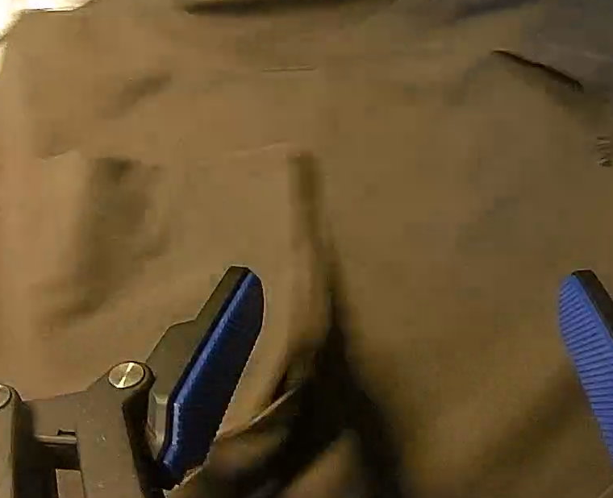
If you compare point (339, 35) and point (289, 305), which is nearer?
point (289, 305)

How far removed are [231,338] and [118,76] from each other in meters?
0.157

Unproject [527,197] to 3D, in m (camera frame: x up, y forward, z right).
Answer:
(0.019, 0.186, 0.089)

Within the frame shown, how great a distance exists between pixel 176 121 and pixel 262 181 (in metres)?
0.049

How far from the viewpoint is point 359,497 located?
14.2 cm

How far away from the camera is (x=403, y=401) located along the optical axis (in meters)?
0.156

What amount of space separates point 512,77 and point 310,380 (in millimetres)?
165

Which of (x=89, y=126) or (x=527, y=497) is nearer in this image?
(x=527, y=497)

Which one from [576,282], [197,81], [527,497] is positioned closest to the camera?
[576,282]

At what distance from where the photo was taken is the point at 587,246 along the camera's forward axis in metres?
0.175

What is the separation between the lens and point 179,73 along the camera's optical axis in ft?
0.693

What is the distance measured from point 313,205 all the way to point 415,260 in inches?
1.70

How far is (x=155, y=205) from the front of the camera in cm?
18.5

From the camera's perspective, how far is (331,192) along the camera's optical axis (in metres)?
0.188

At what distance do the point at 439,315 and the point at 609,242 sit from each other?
0.261 feet

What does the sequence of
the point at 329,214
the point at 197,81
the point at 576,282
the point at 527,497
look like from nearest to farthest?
1. the point at 576,282
2. the point at 527,497
3. the point at 329,214
4. the point at 197,81

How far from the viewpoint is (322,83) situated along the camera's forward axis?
0.210m

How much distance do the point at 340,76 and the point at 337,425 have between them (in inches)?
5.73

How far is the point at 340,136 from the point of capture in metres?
0.199

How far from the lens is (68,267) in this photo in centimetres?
17.0

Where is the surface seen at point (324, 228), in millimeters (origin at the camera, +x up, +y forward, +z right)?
(8, 182, 7)

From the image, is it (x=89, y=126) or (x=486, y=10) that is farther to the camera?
(x=486, y=10)

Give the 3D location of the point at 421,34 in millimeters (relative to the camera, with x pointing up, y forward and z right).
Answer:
(105, 222, 54)
